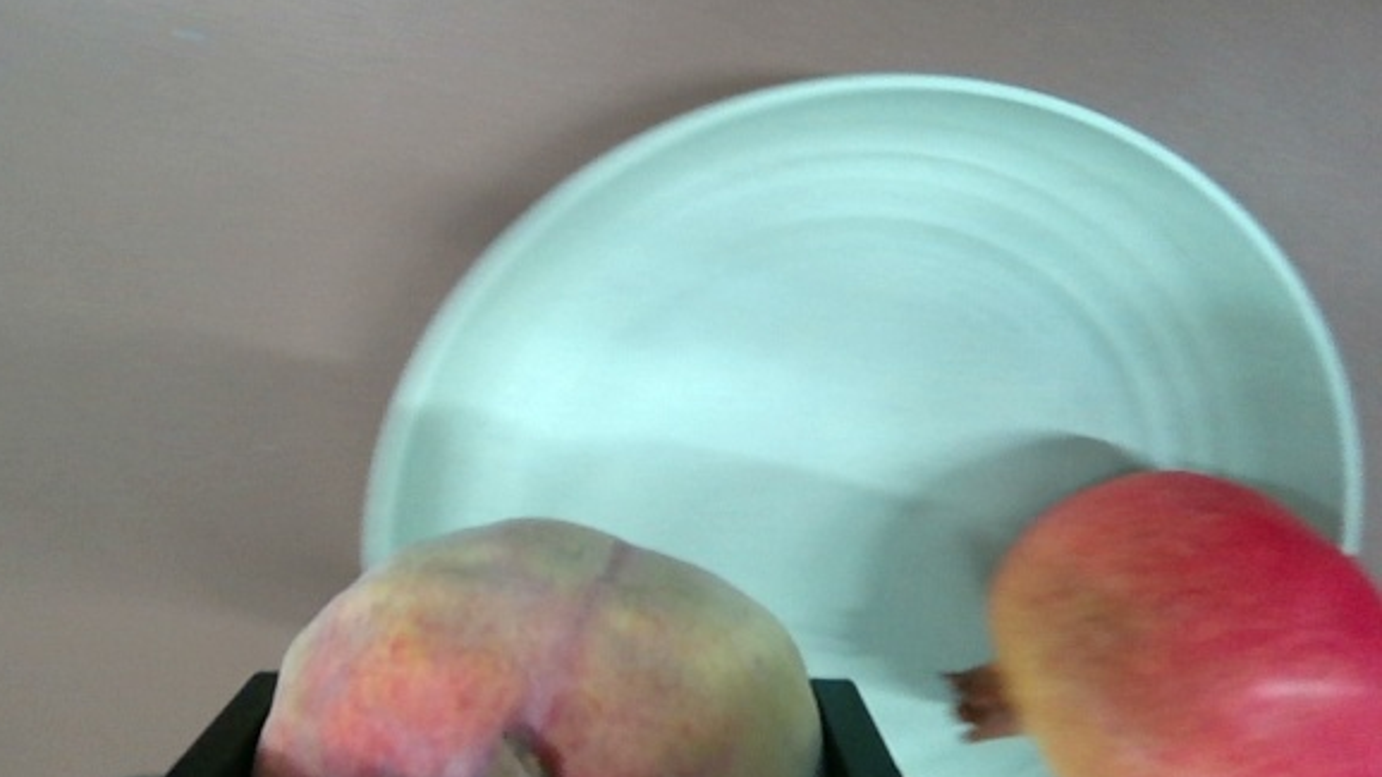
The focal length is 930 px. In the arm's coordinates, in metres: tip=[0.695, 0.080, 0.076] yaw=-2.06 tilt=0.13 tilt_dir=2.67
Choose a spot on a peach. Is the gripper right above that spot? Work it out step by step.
Peach: at (543, 732)
Going straight down, the gripper lands at: (576, 538)
Gap right in the picture ≈ 0.001 m
Gap up in the picture ≈ 0.026 m (measured in the arm's xy plane; from this camera angle, the point appears below the landing spot)
Picture right, in the arm's axes = (cos(yaw), sin(yaw)) = (cos(-2.06), sin(-2.06)) = (-0.470, -0.883)
Picture up, in the arm's axes = (-sin(yaw), cos(yaw)) = (0.883, -0.470)
Move = gap right × picture right + gap up × picture up = 0.001 × (-0.470, -0.883) + 0.026 × (0.883, -0.470) = (0.022, -0.013) m
Goal = tip + move = (0.695, 0.080) + (0.022, -0.013) = (0.717, 0.067) m
Length of the move = √(0.022² + (-0.013)²) = 0.026 m
Lined up (within 0.02 m)? 0.026 ≥ 0.02, so no
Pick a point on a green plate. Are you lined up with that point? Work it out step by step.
Green plate: at (854, 340)
Going straight down, the gripper lands at: (576, 538)
Gap right in the picture ≈ 0.068 m
Gap up in the picture ≈ 0.050 m
Picture right, in the arm's axes = (cos(yaw), sin(yaw)) = (cos(-2.06), sin(-2.06)) = (-0.470, -0.883)
Picture up, in the arm's axes = (-sin(yaw), cos(yaw)) = (0.883, -0.470)
Move = gap right × picture right + gap up × picture up = 0.068 × (-0.470, -0.883) + 0.050 × (0.883, -0.470) = (0.012, -0.084) m
Goal = tip + move = (0.695, 0.080) + (0.012, -0.084) = (0.707, -0.004) m
Length of the move = √(0.012² + (-0.084)²) = 0.085 m
Lined up (within 0.02 m)? 0.085 ≥ 0.02, so no
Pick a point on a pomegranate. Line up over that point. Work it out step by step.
Pomegranate: at (1191, 661)
Going straight down, the gripper lands at: (576, 538)
Gap right in the picture ≈ 0.119 m
Gap up in the picture ≈ 0.001 m
Picture right, in the arm's axes = (cos(yaw), sin(yaw)) = (cos(-2.06), sin(-2.06)) = (-0.470, -0.883)
Picture up, in the arm's axes = (-sin(yaw), cos(yaw)) = (0.883, -0.470)
Move = gap right × picture right + gap up × picture up = 0.119 × (-0.470, -0.883) + 0.001 × (0.883, -0.470) = (-0.055, -0.106) m
Goal = tip + move = (0.695, 0.080) + (-0.055, -0.106) = (0.640, -0.026) m
Length of the move = √((-0.055)² + (-0.106)²) = 0.119 m
Lined up already (within 0.02 m)? 0.119 ≥ 0.02, so no
